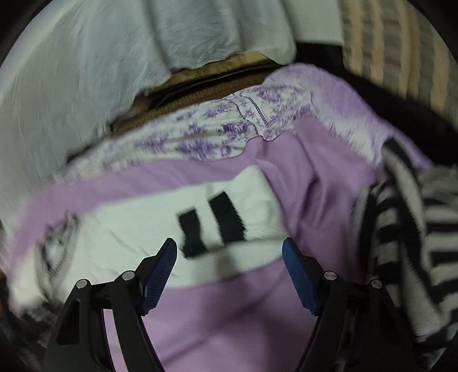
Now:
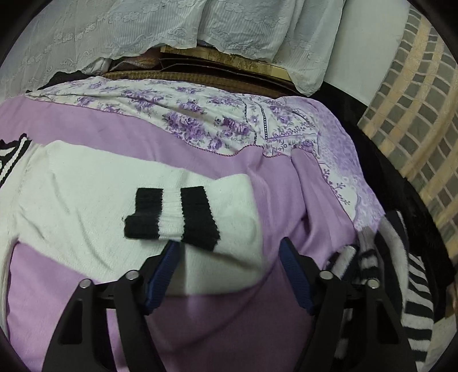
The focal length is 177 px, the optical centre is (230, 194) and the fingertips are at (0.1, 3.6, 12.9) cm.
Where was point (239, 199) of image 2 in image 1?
[255, 189]
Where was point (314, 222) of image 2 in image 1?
[324, 182]
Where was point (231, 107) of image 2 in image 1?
[225, 113]
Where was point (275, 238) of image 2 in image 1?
[294, 207]
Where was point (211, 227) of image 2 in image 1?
[239, 222]
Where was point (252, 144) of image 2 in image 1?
[254, 137]
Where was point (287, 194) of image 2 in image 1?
[295, 166]
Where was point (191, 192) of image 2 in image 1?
[218, 200]
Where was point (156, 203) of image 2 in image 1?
[195, 221]
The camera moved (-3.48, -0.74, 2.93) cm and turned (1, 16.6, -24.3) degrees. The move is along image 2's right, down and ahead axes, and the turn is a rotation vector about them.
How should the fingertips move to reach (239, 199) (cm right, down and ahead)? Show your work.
In image 1: (255, 189)
Lens distortion: small
Corrected for the turn = (255, 189) rotated by (-1, -16.6, 24.3) degrees = (204, 192)
Shift in x = 204 - 239 = -35 px
Pixels from centre = 204 - 230 = -26 px
Depth = (focal length * move right - pixels from centre * move ahead) / shift = (177 * (-3.48) - (-26) * 2.93) / (-35) = (-615.96 - (-76.18)) / (-35) = -539.78 / (-35) = 15.4 cm
Right of the camera = (x - centre x) * depth / focal length = (239 - 230) * 15.4 / 177 = 0.8 cm
Down from the camera = (y - centre y) * depth / focal length = (199 - 194) * 15.4 / 177 = 0.4 cm
From the fingertips = (right, down, depth) - fingertips = (0.8, 0.4, 15.4) - (0.1, 3.6, 12.9) = (0.7, -3.2, 2.5) cm
Between the fingers? no
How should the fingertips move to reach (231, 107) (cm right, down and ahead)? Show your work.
In image 1: (225, 113)
Lens distortion: too large to triangulate
Depth by eye ~ 27.2 cm
Right of the camera ~ 0.1 cm
Down from the camera ~ -14.5 cm
From the fingertips = (right, down, depth) - fingertips = (0.1, -14.5, 27.2) - (0.1, 3.6, 12.9) = (0.0, -18.1, 14.3) cm
Between the fingers? no
